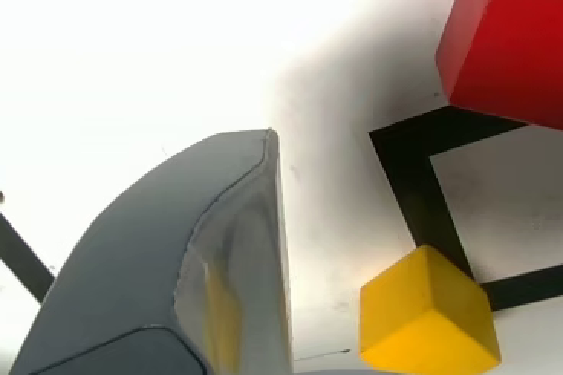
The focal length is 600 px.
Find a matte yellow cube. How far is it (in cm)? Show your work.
Position in the image: (426, 319)
Opposite edges: (361, 316), (491, 316)
Size in the image = 491 - 361 = 130 px
Real size ≈ 5.5 cm
Distance = focal length * real size / size in the image = 600 * 5.5 / 130 = 25.4 cm
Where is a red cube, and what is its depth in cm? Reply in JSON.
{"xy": [539, 28], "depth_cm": 16.2}
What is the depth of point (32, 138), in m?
0.252
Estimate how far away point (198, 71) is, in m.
0.225
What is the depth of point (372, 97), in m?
0.222
